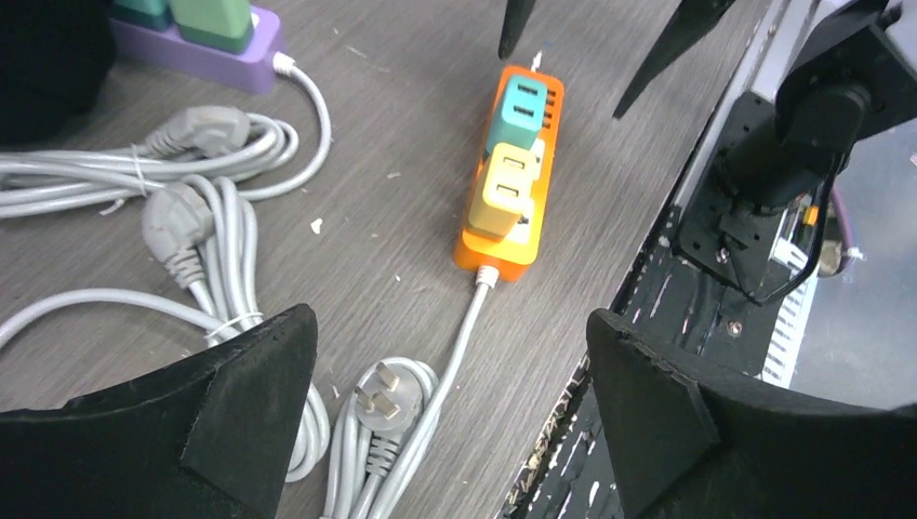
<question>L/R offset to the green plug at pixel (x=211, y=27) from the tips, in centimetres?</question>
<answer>About 15.0 centimetres to the left.</answer>
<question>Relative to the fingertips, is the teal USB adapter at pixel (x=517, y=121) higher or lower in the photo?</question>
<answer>In the photo, the teal USB adapter at pixel (x=517, y=121) appears higher than the fingertips.</answer>
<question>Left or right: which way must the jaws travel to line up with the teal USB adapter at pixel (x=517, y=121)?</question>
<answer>Right, as far as I can tell.</answer>
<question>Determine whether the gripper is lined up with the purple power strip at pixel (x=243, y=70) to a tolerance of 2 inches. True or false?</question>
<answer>false</answer>
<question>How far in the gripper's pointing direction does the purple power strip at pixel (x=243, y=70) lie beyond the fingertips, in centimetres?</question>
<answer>About 21.8 centimetres along the axis.</answer>
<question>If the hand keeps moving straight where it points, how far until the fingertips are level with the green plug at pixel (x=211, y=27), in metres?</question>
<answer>I'd say 0.212 metres.</answer>
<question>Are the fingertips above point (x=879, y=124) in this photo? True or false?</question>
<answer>False.</answer>
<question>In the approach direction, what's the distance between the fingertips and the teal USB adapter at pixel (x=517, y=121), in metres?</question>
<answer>0.153 metres forward.</answer>
